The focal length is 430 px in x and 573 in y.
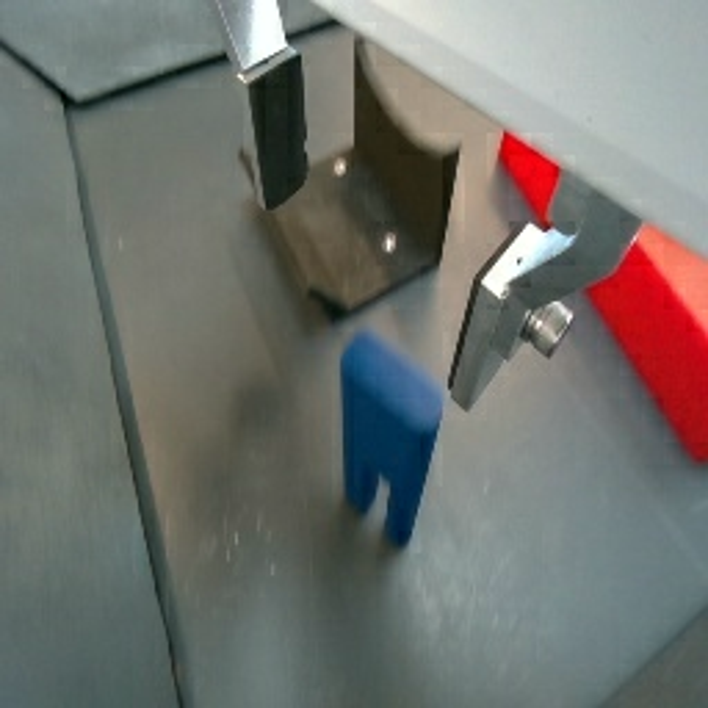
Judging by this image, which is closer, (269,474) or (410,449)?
(410,449)

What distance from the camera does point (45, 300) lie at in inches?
10.26

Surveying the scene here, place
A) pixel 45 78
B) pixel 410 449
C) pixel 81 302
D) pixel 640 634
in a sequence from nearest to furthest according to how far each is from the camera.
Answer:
pixel 410 449
pixel 640 634
pixel 81 302
pixel 45 78

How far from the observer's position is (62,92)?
15.94 inches

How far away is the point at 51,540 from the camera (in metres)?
0.189

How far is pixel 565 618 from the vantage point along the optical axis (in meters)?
0.210

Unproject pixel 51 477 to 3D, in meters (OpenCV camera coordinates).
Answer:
(-0.141, 0.044, 0.204)

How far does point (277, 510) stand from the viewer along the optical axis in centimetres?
23.6

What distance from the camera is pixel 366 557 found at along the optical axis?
8.85 inches

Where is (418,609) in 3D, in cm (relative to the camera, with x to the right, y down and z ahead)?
(3.6, 9.5, 21.3)

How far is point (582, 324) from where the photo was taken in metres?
0.290

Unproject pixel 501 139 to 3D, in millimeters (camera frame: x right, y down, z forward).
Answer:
(132, -136, 363)

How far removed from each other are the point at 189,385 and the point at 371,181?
0.604 ft

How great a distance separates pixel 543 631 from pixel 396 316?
0.161 metres

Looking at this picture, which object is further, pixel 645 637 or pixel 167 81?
pixel 167 81

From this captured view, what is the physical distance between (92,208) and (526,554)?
1.199ft

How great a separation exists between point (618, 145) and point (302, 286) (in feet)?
0.688

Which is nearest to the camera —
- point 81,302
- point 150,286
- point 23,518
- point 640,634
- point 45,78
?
point 23,518

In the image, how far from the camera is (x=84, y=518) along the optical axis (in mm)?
204

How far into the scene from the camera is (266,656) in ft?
0.671

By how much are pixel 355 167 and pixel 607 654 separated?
29.3 cm

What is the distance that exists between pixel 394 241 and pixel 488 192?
0.098 metres

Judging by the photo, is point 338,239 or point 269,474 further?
point 338,239
